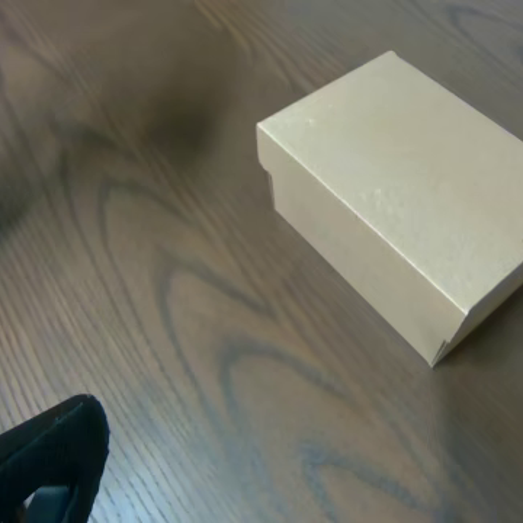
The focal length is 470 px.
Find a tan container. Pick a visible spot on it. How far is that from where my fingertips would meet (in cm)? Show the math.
Where the fingertips would meet: pixel (328, 432), depth ≈ 9.5 cm
Tan container: pixel (429, 204), depth ≈ 29.6 cm
Forward = object depth − fingertip depth = 29.6 − 9.5 = 20.1 cm
Right of the fingertips ≈ 6.2 cm
Down from the fingertips ≈ -7.0 cm
Straight-line distance = √(forward² + right² + down²) = √(20.1² + 6.2² + (-7.0)²) = 22.2 cm
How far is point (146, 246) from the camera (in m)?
0.40
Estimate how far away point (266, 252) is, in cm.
40.0
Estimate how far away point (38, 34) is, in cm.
56.4
